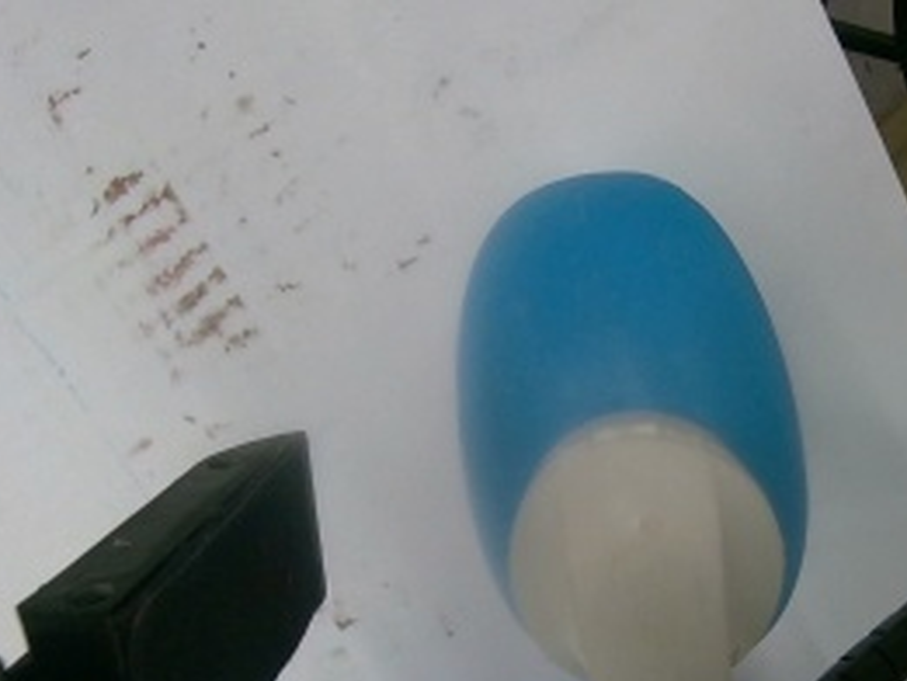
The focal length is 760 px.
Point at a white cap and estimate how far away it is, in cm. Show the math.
Pixel: (648, 547)
Endpoints: (552, 452), (731, 661)
Size in pixels = √((731 − 552)² + (661 − 452)²) = 275 px
Physical size ≈ 3.3 cm
Depth = focal length × physical size ÷ size in pixels = 760 × 3.3 ÷ 275 = 9.1 cm
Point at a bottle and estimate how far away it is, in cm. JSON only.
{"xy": [634, 456], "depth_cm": 9.1}
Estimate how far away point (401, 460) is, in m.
0.288
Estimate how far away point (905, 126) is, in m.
0.378
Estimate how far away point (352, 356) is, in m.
0.281
